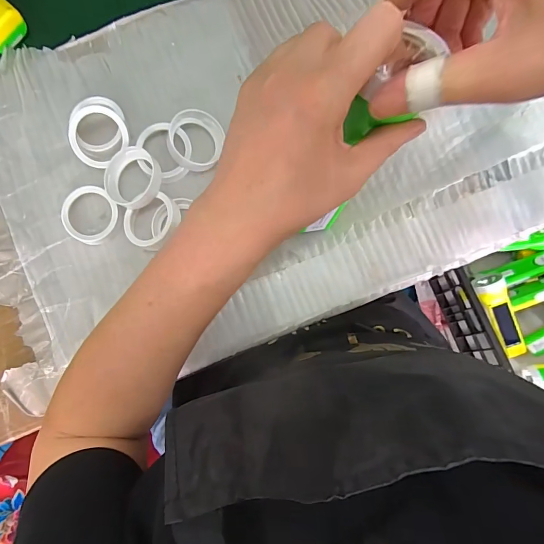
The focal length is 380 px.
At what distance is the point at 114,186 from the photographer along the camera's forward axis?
33.4 cm

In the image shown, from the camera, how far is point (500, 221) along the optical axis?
1.292 feet

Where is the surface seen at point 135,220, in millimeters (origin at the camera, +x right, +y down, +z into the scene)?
(-133, -48, 350)

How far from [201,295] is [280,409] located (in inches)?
3.21

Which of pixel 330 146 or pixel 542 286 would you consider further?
pixel 542 286

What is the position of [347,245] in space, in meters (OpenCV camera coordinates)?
(0.067, -0.023, 0.370)

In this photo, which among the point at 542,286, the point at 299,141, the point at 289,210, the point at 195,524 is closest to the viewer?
the point at 195,524

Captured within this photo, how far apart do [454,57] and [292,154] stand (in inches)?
3.16

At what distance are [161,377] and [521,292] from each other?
79.6 cm

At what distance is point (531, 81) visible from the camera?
18.0cm

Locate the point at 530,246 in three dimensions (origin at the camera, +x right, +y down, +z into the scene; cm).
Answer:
(49.0, -4.3, 81.7)

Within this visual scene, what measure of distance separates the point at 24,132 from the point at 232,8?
22.6 cm

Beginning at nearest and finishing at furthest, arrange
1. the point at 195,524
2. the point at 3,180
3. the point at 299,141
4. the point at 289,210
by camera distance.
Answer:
the point at 195,524, the point at 299,141, the point at 289,210, the point at 3,180

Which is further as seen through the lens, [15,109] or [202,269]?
[15,109]

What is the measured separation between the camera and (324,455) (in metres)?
0.161

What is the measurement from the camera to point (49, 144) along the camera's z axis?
0.341 metres

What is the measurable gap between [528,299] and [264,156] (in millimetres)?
778

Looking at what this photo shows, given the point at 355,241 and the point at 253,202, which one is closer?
the point at 253,202

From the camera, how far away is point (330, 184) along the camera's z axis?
0.717ft

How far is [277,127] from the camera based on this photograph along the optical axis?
19.5 centimetres

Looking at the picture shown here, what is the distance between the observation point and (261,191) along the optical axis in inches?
8.14

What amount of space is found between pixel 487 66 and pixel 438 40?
0.186 ft

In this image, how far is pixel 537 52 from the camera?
17.5cm
